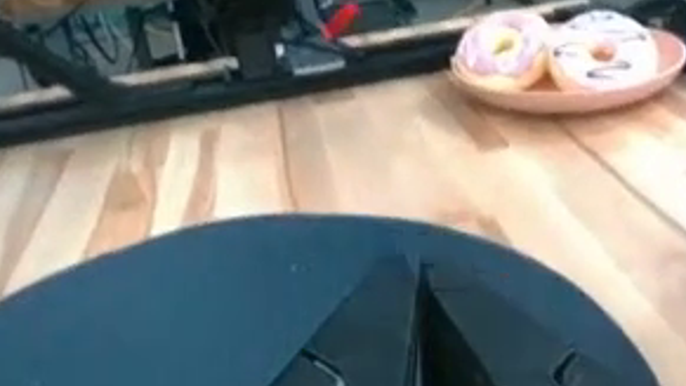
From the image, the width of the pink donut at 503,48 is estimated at 76 mm.
